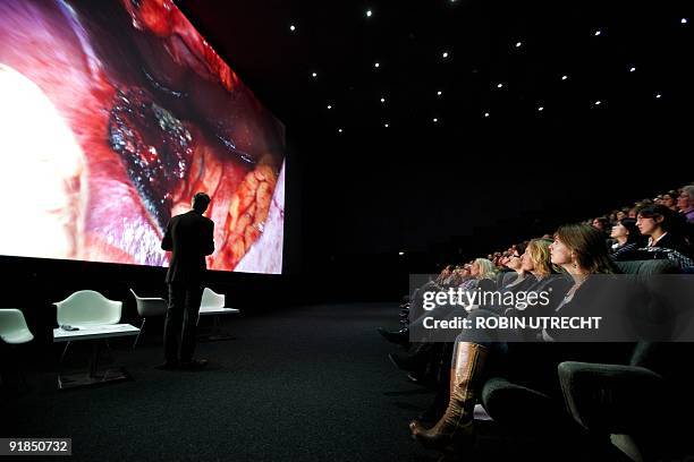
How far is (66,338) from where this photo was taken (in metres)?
2.12

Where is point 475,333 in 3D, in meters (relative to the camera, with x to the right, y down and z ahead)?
(0.50, 0.40, 1.42)

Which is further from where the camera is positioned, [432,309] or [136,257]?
[136,257]

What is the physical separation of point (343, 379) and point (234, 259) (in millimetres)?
3617

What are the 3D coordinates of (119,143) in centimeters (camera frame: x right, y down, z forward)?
(-224, -87, 361)

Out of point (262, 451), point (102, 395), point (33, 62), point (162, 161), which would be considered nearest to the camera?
point (262, 451)

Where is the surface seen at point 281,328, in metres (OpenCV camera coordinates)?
(-0.93, 1.40, 5.25)

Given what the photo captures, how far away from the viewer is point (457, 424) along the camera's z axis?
133 centimetres

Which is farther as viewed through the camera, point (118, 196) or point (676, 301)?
point (118, 196)

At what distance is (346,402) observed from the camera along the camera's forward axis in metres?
2.13

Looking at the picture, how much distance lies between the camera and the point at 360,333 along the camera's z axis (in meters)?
4.91

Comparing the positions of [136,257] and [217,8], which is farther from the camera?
[217,8]

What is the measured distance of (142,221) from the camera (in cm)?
389

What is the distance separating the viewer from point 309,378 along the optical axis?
2.63 metres

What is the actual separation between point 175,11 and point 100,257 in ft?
11.6

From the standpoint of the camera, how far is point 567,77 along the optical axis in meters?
7.55

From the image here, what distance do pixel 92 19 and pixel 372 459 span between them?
14.0ft

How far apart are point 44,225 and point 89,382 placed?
1.33 meters

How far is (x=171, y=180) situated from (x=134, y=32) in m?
1.62

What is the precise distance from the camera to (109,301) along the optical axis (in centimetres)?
321

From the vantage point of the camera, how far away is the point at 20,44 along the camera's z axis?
273 centimetres

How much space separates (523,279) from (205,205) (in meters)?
2.49

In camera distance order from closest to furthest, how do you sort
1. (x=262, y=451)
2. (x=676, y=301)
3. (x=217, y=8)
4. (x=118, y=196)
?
(x=676, y=301), (x=262, y=451), (x=118, y=196), (x=217, y=8)
